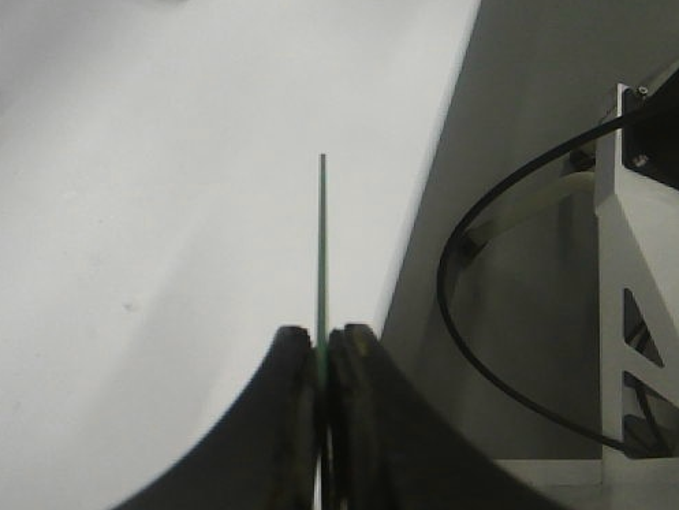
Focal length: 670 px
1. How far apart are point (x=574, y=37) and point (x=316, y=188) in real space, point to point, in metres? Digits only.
1.739
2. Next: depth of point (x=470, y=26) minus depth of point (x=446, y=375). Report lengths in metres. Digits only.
-0.658
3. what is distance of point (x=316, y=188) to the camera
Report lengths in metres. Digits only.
0.362
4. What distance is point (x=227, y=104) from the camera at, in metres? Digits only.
0.371
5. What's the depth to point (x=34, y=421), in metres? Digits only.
0.259
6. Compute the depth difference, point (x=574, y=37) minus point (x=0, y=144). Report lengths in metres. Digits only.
1.552
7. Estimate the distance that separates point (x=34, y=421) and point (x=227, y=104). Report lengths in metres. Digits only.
0.194
